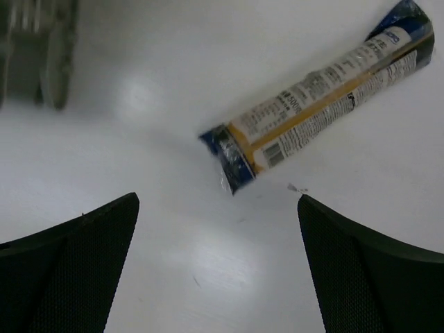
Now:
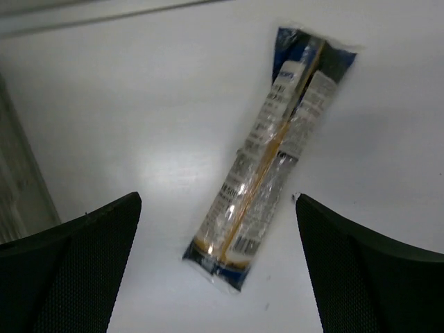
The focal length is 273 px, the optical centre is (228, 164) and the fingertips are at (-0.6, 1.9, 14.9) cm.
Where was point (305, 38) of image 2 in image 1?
[423, 20]
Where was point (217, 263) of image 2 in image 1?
[242, 157]
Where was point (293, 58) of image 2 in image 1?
[406, 29]
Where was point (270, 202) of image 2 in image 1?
[314, 131]
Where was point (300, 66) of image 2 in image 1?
[407, 38]
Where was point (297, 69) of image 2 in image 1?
[404, 39]
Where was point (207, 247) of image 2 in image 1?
[239, 135]
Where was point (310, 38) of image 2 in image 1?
[426, 23]
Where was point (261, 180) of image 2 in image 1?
[326, 106]
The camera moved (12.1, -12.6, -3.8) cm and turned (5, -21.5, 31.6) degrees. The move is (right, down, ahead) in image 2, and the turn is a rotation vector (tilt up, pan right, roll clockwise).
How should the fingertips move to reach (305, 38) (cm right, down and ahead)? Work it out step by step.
In image 1: (423, 20)
Lens distortion: small
Without the rotation = (423, 20) rotated by (-5, 21.5, -31.6) degrees = (459, -127)
Parallax in y = -127 - 38 = -165 px
Pixels from centre = -127 - 164 = -291 px
Depth = (focal length · move down - pixels from centre · move ahead) / parallax = (273 · (-12.6) - (-291) · (-3.8)) / (-165) = (-3439.8 - 1105.8) / (-165) = -4545.6 / (-165) = 27.5 cm
Right of the camera ≈ 7.9 cm
Down from the camera ≈ -12.9 cm
From the fingertips = (right, down, depth) - fingertips = (7.9, -12.9, 27.5) - (-0.6, 1.9, 14.9) = (8.5, -14.8, 12.6) cm
Between the fingers? no
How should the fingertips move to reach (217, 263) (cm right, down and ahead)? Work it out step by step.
In image 1: (242, 157)
Lens distortion: small
Without the rotation = (242, 157) rotated by (-5, 21.5, -31.6) degrees = (347, 144)
Parallax in x = 347 - 217 = 130 px
Pixels from centre = 347 - 228 = 119 px
Depth = (focal length · move right - pixels from centre · move ahead) / parallax = (273 · 12.1 - 119 · (-3.8)) / 130 = (3303.3 - (-452.2)) / 130 = 3755.5 / 130 = 28.9 cm
Right of the camera = (x - centre x) · depth / focal length = (217 - 228) · 28.9 / 273 = -1.2 cm
Down from the camera = (y - centre y) · depth / focal length = (263 - 164) · 28.9 / 273 = 10.5 cm
From the fingertips = (right, down, depth) - fingertips = (-1.2, 10.5, 28.9) - (-0.6, 1.9, 14.9) = (-0.6, 8.6, 14.0) cm
Between the fingers? no
